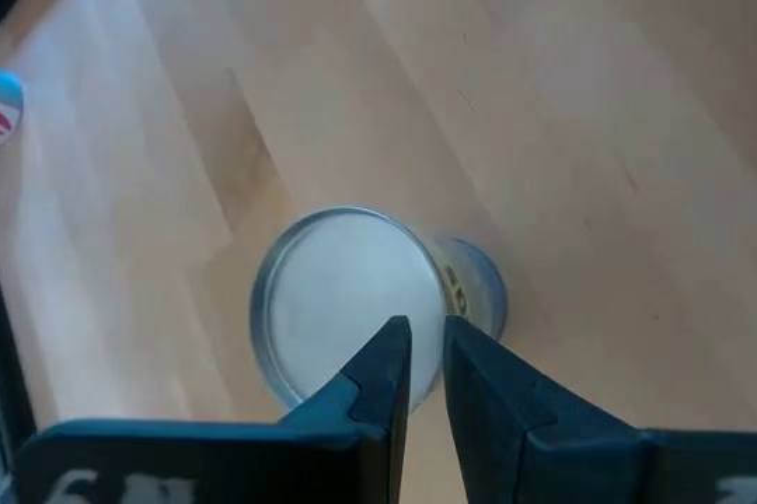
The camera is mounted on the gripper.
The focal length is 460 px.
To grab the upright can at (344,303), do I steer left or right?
In the photo, the upright can at (344,303) is found to the left of the gripper.

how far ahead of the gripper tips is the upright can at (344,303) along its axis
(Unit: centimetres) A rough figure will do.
In the pointing direction, the distance still to close between the jaws and the upright can at (344,303) is 3cm.

